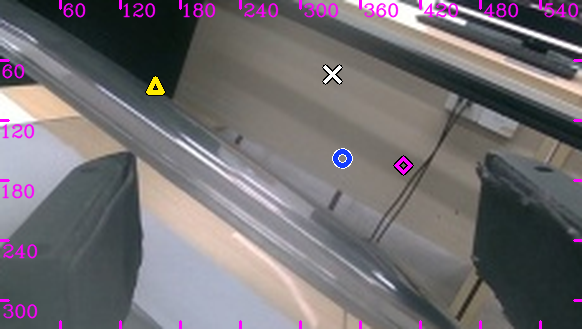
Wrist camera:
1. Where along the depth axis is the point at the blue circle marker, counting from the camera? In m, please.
Approximately 1.55 meters.
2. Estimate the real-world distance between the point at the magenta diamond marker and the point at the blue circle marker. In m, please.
Approximately 0.18 meters.
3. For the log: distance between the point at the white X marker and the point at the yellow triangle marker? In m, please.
Approximately 0.48 meters.
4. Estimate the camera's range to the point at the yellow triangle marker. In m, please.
Approximately 1.40 meters.
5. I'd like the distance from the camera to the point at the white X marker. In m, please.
Approximately 1.51 meters.
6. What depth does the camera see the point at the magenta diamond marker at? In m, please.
Approximately 1.46 meters.
